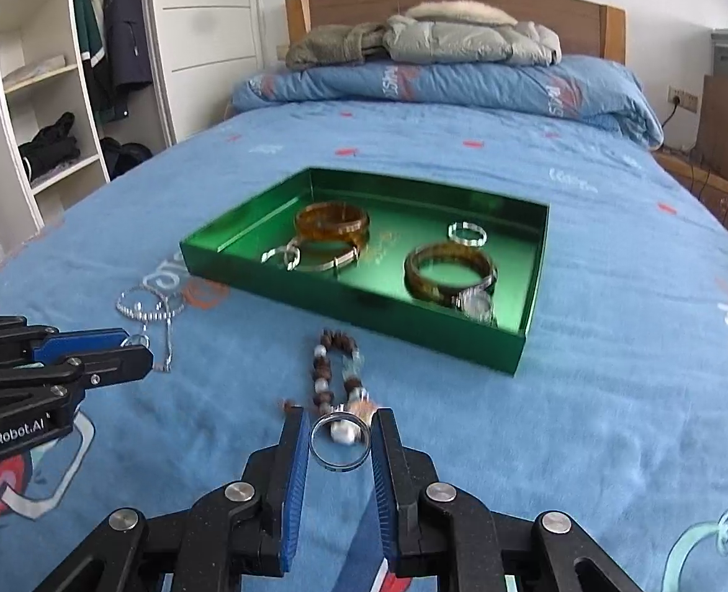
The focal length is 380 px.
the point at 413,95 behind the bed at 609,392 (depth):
92 cm
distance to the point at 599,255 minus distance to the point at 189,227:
-8 cm
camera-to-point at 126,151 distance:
130 cm
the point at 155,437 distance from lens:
20 cm
